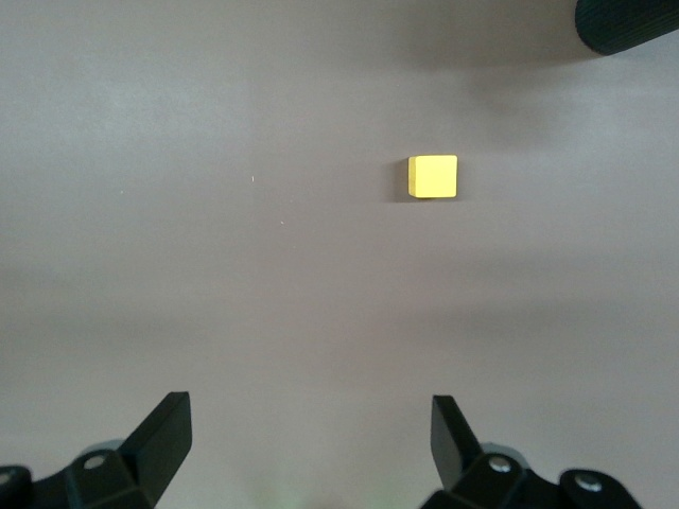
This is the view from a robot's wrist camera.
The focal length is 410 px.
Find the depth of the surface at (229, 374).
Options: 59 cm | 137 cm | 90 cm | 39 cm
59 cm
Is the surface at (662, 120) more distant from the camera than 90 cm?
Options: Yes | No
No
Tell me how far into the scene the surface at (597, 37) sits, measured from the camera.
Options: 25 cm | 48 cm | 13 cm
48 cm
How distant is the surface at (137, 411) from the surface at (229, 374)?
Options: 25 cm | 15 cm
15 cm
